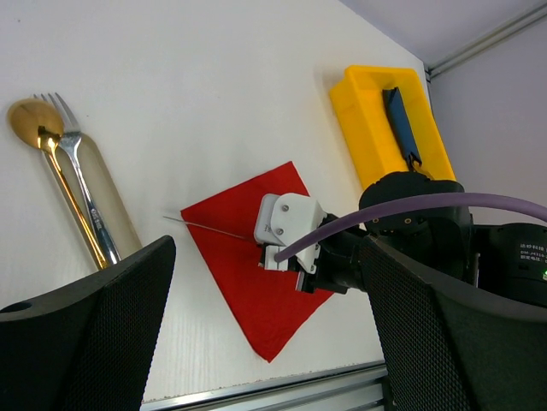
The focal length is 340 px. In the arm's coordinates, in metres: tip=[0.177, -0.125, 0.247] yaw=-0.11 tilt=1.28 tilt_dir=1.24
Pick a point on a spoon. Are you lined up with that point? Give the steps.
Spoon: at (30, 124)
Going straight down, the gripper lands at: (127, 288)
Gap right in the image ≈ -0.106 m
Gap up in the image ≈ 0.136 m
Image right, in the arm's axes = (cos(yaw), sin(yaw)) = (cos(-0.11), sin(-0.11)) = (0.994, -0.110)
Image up, in the arm's axes = (-sin(yaw), cos(yaw)) = (0.110, 0.994)
Move = gap right × image right + gap up × image up = -0.106 × (0.994, -0.110) + 0.136 × (0.110, 0.994) = (-0.090, 0.147) m
Target = tip + move = (0.177, -0.125) + (-0.090, 0.147) = (0.087, 0.022) m
Length of the move = √((-0.090)² + 0.147²) = 0.172 m
Lined up (within 0.02 m)? 0.172 ≥ 0.02, so no
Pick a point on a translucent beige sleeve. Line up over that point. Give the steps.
Translucent beige sleeve: at (115, 205)
Going straight down, the gripper lands at: (127, 288)
Gap right in the image ≈ -0.024 m
Gap up in the image ≈ 0.078 m
Image right, in the arm's axes = (cos(yaw), sin(yaw)) = (cos(-0.11), sin(-0.11)) = (0.994, -0.110)
Image up, in the arm's axes = (-sin(yaw), cos(yaw)) = (0.110, 0.994)
Move = gap right × image right + gap up × image up = -0.024 × (0.994, -0.110) + 0.078 × (0.110, 0.994) = (-0.015, 0.080) m
Target = tip + move = (0.177, -0.125) + (-0.015, 0.080) = (0.162, -0.045) m
Length of the move = √((-0.015)² + 0.080²) = 0.081 m
Lined up before the move (within 0.02 m)? 0.081 ≥ 0.02, so no
